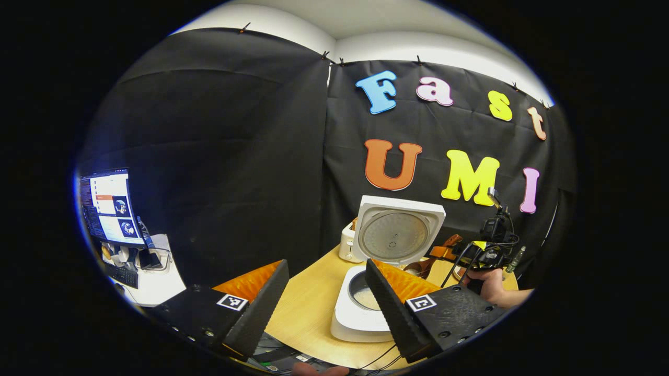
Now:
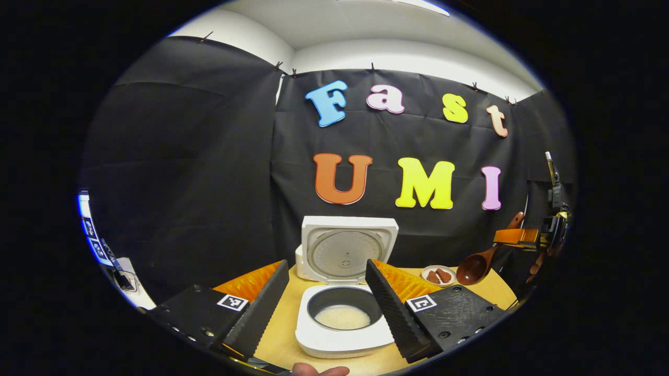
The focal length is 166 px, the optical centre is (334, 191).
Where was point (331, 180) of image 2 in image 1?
[381, 166]
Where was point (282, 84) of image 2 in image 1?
[331, 72]
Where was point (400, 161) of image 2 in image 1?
[449, 152]
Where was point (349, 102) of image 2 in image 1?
[399, 91]
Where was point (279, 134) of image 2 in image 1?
[331, 119]
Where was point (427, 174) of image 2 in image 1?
[474, 168]
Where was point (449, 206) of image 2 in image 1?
[491, 203]
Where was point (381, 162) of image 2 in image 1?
[431, 152]
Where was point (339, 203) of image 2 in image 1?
[387, 188]
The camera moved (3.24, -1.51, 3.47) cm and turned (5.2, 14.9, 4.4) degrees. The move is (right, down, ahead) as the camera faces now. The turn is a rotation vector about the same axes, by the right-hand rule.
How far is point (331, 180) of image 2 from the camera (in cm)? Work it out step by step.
Match in image 1: (381, 166)
Lens distortion: small
Corrected for the turn = (381, 166) rotated by (-5.2, -14.9, -4.4) degrees = (335, 180)
Shift in x = 335 − 331 = 4 px, too small to triangulate
Depth ≈ 89.0 cm
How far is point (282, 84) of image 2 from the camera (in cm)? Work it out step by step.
Match in image 1: (331, 72)
Lens distortion: too large to triangulate
Depth ≈ 90.3 cm
